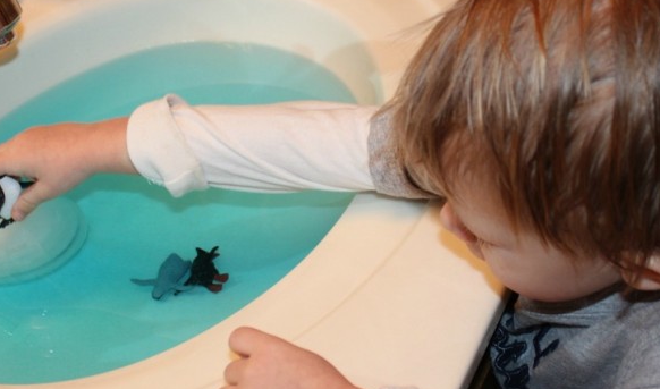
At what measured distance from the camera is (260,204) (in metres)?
0.82

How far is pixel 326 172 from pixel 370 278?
0.12m

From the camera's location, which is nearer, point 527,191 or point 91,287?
point 527,191

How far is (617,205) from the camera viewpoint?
0.51 metres

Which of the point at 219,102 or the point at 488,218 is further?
the point at 219,102

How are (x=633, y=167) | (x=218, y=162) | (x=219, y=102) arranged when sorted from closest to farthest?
(x=633, y=167) → (x=218, y=162) → (x=219, y=102)

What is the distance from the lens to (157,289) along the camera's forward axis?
75cm

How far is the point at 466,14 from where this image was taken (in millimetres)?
541

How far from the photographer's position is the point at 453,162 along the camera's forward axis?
0.55 m

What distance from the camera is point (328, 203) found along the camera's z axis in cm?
78

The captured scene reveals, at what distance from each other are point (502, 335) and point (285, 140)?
23 cm

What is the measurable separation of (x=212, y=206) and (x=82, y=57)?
0.20 metres

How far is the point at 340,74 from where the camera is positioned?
0.85 m

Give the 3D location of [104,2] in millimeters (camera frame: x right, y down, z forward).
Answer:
(-205, -175, 866)

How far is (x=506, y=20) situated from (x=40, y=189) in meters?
0.40

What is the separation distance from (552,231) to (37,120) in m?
0.50

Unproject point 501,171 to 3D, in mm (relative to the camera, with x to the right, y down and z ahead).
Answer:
(91, -12, 525)

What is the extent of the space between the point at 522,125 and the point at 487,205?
0.06 metres

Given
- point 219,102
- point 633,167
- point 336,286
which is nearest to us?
point 633,167

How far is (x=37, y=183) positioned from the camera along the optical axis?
0.73 m

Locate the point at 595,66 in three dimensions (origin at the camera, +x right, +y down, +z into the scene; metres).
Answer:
(0.13, -0.06, 0.49)

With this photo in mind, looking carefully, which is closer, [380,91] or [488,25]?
[488,25]

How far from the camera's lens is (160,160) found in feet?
2.36
